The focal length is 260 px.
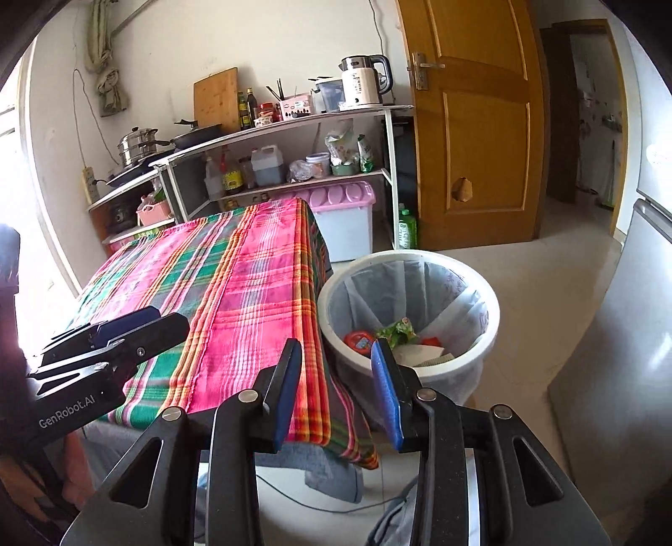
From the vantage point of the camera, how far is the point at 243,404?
7.1cm

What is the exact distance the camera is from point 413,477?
0.477 meters

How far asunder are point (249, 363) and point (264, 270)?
160mm

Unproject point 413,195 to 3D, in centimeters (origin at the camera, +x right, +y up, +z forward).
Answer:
(38.3, 42.1, 115.8)

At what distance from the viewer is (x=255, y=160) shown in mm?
1209

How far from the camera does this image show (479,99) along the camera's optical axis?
0.805 meters

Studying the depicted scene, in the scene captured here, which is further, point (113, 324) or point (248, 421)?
point (113, 324)

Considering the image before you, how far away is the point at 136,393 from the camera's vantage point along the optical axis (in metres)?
0.190

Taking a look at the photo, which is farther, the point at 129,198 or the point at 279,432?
the point at 129,198

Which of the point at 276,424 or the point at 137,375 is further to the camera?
the point at 137,375

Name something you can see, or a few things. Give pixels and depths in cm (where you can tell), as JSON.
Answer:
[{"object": "power strip", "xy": [89, 185]}, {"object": "bin", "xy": [492, 311], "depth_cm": 28.4}, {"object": "trash", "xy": [395, 336], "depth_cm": 37.5}]

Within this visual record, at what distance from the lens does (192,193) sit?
3.838 ft

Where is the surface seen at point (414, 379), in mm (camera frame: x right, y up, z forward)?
(30, -36, 89)

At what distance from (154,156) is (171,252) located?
3.219 feet

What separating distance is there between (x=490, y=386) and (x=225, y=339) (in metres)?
0.742

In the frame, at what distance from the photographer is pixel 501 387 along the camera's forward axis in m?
0.619

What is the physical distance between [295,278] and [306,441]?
0.206 meters

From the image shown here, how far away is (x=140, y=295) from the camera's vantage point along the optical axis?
1.154 ft
